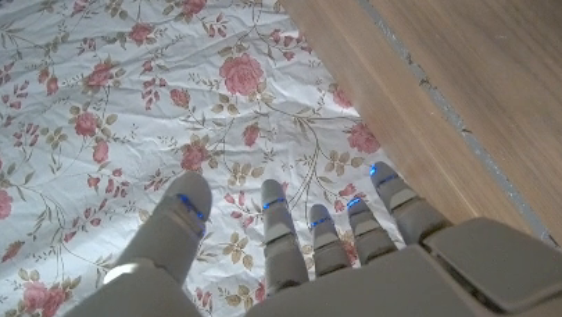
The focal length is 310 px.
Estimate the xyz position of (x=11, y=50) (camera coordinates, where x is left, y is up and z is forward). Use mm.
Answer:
(584, 210, 807)

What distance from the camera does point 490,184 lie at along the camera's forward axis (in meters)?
0.27

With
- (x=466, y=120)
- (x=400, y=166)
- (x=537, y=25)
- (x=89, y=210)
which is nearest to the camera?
(x=537, y=25)

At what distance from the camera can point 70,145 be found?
690mm

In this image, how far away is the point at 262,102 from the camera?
2.081 feet

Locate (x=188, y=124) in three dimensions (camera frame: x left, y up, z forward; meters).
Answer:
(0.177, 0.058, 0.655)

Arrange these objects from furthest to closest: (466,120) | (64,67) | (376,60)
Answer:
(64,67)
(376,60)
(466,120)

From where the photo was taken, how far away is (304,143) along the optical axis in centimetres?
57.7

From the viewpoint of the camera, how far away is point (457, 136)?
285mm

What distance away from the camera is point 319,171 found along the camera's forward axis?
1.808 feet

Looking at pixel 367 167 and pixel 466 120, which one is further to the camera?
pixel 367 167

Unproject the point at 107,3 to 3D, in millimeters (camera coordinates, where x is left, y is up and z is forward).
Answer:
(371, 306, 783)

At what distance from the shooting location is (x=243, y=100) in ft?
2.11

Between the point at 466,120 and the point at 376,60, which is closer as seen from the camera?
the point at 466,120

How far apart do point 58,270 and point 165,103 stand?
13.81 inches

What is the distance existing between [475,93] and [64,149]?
0.74 m

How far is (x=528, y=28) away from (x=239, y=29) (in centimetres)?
58.6

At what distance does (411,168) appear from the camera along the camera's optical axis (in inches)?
18.10

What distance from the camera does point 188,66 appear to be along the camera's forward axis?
681mm

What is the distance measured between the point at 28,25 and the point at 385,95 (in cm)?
82.7

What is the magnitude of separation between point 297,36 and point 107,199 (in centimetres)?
47.0

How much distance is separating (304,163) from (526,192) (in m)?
0.37

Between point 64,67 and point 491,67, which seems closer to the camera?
point 491,67
